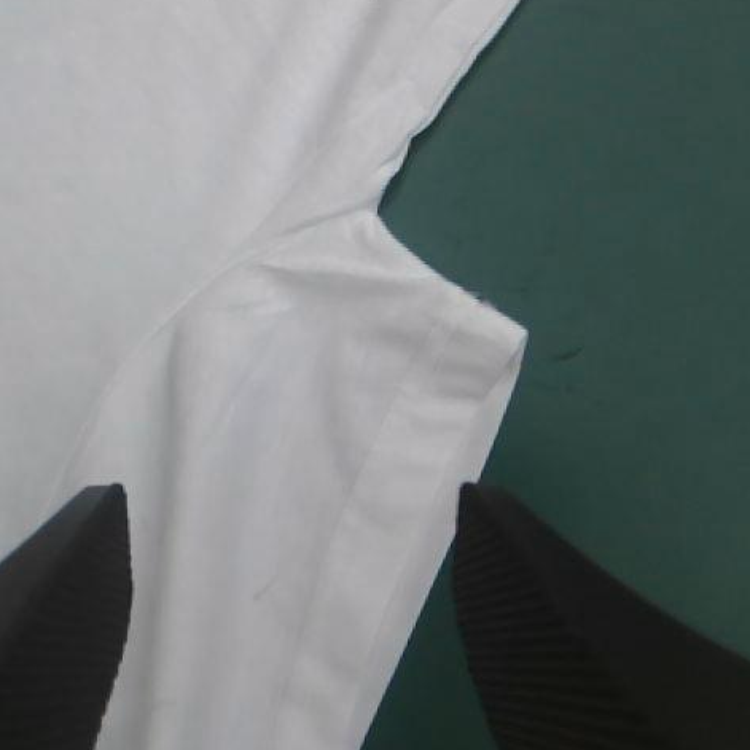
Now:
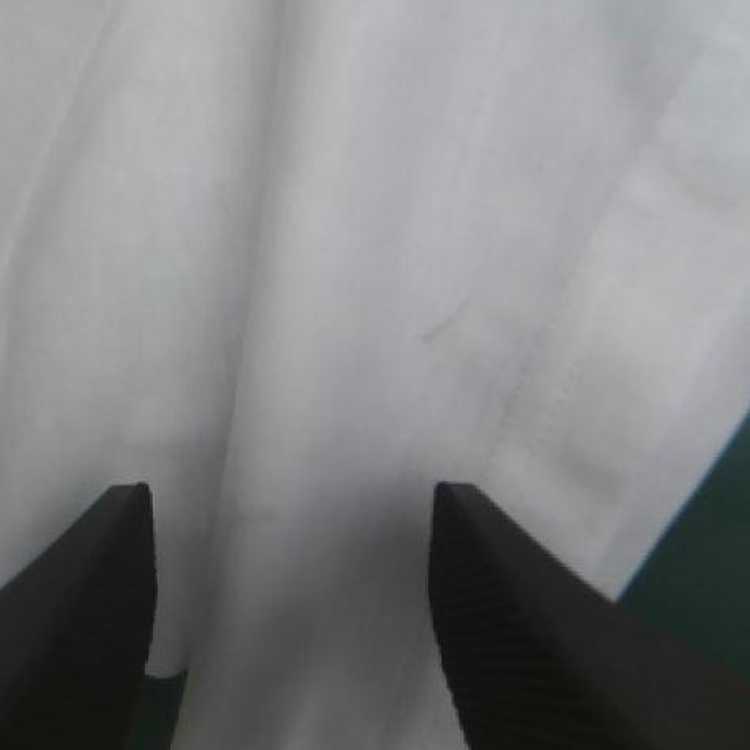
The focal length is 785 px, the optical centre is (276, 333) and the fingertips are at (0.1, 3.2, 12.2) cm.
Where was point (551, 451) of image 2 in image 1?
[322, 656]
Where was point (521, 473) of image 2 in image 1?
[309, 670]
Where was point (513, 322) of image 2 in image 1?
[298, 586]
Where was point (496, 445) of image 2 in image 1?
[295, 656]
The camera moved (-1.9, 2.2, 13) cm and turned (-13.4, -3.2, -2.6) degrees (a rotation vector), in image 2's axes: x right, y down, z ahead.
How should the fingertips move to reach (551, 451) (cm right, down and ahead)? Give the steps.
In image 1: (322, 656)
Lens distortion: small
Corrected for the turn = (322, 656) rotated by (13.4, 3.2, 2.6) degrees = (352, 460)
Disparity in x = 352 − 551 = -199 px
Pixels from centre = 352 − 276 = 76 px
Depth = (focal length × move right − pixels from centre × move ahead) / disparity = (785 × (-1.9) − 76 × 13) / (-199) = (-1491.5 − 988) / (-199) = -2479.5 / (-199) = 12.5 cm
Right of the camera = (x − centre x) × depth / focal length = (551 − 276) × 12.5 / 785 = 4.4 cm
Down from the camera = (y − centre y) × depth / focal length = (451 − 333) × 12.5 / 785 = 1.9 cm
From the fingertips = (right, down, depth) − fingertips = (4.4, 1.9, 12.5) − (0.1, 3.2, 12.2) = (4.3, -1.3, 0.3) cm
Would closing now pinch that exact spot? maybe
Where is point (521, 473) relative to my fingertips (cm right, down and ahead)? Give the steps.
In image 1: (309, 670)
Lens distortion: small
Corrected for the turn = (309, 670) rotated by (13.4, 3.2, 2.6) degrees = (339, 472)
Disparity in x = 339 − 521 = -182 px
Pixels from centre = 339 − 276 = 63 px
Depth = (focal length × move right − pixels from centre × move ahead) / disparity = (785 × (-1.9) − 63 × 13) / (-182) = (-1491.5 − 819) / (-182) = -2310.5 / (-182) = 12.7 cm
Right of the camera = (x − centre x) × depth / focal length = (521 − 276) × 12.7 / 785 = 4.0 cm
Down from the camera = (y − centre y) × depth / focal length = (473 − 333) × 12.7 / 785 = 2.3 cm
From the fingertips = (right, down, depth) − fingertips = (4.0, 2.3, 12.7) − (0.1, 3.2, 12.2) = (3.9, -0.9, 0.5) cm
Would closing now pinch that exact spot? maybe
